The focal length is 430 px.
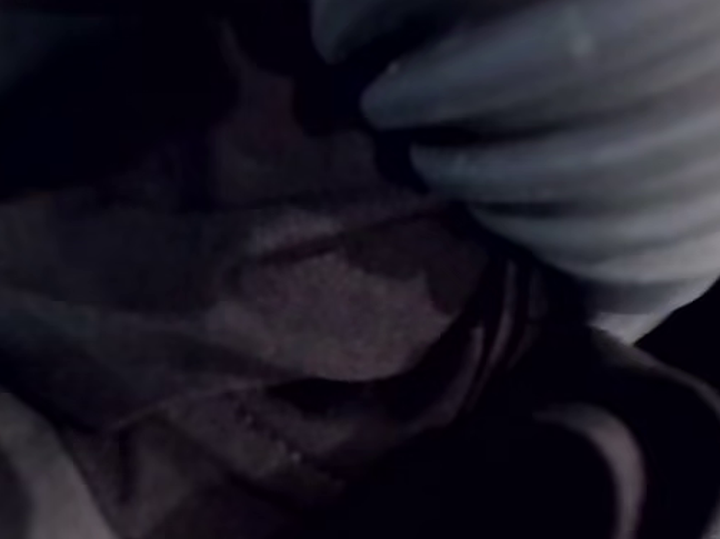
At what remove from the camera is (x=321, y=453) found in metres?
0.071

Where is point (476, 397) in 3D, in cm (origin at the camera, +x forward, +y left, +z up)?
(7.1, -1.9, -2.2)

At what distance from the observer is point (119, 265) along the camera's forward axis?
72 mm

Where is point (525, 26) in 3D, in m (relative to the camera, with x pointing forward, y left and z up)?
(0.050, -0.018, 0.027)

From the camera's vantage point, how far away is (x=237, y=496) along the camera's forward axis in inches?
2.81

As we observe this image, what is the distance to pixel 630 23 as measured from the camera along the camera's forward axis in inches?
1.74

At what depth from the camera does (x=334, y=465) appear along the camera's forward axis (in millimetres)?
71

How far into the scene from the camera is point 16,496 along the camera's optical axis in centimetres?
7.9

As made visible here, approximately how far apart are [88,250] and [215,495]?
0.151 feet

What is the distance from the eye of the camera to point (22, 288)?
0.072m

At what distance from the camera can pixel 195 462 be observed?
0.236 feet

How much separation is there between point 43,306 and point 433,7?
0.244 ft

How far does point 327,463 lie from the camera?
0.232 feet

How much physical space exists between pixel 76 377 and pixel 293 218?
46 millimetres

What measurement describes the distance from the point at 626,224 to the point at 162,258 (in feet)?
0.231

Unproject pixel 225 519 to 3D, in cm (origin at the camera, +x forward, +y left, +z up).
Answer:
(7.1, 2.3, -4.2)

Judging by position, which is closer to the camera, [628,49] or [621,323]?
[628,49]

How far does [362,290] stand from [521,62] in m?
0.038

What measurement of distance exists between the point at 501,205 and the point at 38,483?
0.095 meters
